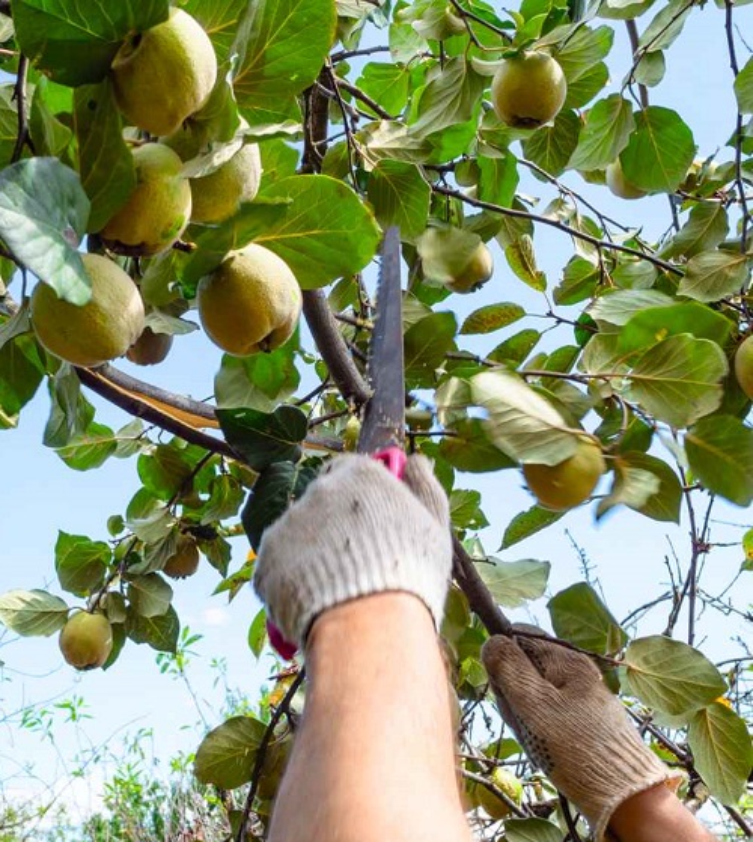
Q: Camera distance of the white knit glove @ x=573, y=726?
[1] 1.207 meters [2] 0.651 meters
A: [1]
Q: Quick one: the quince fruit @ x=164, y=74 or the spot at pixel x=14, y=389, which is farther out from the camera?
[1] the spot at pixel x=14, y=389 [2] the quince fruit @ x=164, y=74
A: [1]
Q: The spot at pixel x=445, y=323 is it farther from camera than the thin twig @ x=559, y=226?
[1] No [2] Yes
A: [1]
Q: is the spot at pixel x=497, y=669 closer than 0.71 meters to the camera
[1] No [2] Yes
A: [1]
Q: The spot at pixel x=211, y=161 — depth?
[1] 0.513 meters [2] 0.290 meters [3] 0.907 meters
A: [3]
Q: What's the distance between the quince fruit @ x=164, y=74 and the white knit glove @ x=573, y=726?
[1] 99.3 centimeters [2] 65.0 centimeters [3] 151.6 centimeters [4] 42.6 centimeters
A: [2]
